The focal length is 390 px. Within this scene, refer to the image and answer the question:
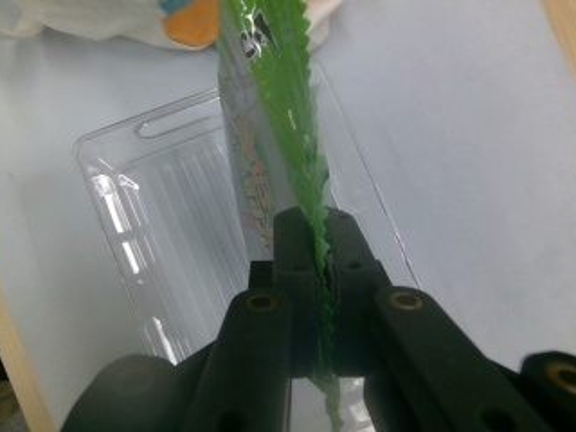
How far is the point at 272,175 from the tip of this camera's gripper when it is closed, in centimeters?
2.4

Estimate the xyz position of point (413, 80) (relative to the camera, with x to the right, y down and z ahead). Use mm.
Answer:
(103, -113, 326)

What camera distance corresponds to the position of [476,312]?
0.32 meters

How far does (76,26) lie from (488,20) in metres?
0.33

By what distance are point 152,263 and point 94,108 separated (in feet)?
0.41

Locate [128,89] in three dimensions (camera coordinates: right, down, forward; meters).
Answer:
(-0.122, -0.097, 0.294)

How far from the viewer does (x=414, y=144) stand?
32.3 cm

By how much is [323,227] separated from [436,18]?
1.040ft

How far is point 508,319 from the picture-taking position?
32.3 cm

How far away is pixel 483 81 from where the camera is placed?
1.101 ft

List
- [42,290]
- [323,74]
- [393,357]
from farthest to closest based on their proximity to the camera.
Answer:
1. [323,74]
2. [42,290]
3. [393,357]

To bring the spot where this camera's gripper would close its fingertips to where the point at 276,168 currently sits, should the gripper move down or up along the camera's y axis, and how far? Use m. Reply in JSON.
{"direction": "up", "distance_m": 0.021}

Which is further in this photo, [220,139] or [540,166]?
[540,166]

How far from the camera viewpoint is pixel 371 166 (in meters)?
0.32

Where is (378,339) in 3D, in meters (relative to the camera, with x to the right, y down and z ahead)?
(0.016, 0.022, 0.069)

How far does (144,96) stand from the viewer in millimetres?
296

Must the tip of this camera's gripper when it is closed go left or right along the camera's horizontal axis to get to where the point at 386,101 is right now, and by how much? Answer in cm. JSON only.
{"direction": "right", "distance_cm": 7.5}

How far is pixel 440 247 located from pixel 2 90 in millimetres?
357

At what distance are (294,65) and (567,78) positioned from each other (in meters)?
0.37

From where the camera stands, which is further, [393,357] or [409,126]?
[409,126]

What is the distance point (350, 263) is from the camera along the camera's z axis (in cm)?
8.2

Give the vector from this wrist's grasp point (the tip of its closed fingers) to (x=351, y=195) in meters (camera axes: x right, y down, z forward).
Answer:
(0.045, -0.023, 0.200)

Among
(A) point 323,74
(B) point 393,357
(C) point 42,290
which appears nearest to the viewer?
(B) point 393,357

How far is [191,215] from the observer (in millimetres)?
294

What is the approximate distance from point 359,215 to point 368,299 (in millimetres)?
237

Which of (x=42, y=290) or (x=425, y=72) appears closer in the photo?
(x=42, y=290)

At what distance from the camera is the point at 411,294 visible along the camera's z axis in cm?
7.5
